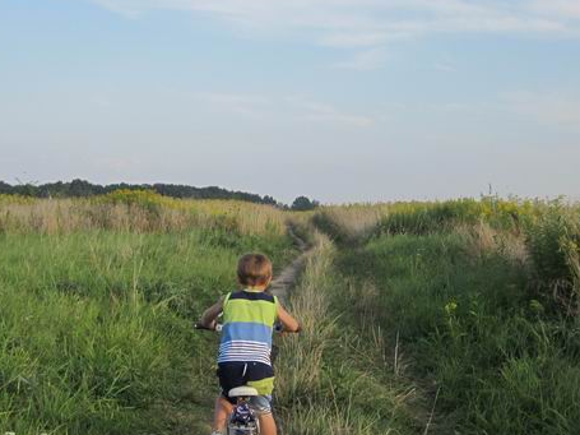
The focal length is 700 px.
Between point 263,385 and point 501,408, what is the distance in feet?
7.89

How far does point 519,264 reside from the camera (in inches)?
373

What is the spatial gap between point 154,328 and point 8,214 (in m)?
12.3

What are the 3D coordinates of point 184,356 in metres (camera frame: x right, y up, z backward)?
(-1.17, -1.54, -7.67)

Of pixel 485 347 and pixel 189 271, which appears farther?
pixel 189 271

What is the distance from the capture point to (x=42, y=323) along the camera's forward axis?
279 inches

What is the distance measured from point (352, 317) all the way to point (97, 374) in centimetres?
507

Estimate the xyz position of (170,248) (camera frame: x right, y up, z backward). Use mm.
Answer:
(-2694, -696, -15635)

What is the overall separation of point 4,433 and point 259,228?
20233mm

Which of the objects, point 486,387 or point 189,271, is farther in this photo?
point 189,271

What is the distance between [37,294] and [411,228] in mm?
16064

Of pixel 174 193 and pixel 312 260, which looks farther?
pixel 174 193

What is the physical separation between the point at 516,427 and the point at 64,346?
13.5ft

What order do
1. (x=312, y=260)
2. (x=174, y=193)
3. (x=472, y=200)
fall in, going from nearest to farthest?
1. (x=312, y=260)
2. (x=472, y=200)
3. (x=174, y=193)

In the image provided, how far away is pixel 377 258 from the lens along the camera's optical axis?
16913 millimetres

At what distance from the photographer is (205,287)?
11355 mm

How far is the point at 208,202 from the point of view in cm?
3789

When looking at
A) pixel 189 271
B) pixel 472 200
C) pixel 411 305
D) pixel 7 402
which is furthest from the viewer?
pixel 472 200

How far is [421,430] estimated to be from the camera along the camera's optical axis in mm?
5897

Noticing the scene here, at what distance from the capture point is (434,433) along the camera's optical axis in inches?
229

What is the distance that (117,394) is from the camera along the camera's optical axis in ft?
19.8

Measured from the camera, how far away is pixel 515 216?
15.7 meters

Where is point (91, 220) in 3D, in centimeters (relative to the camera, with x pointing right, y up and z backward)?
(-589, -9, -2062)
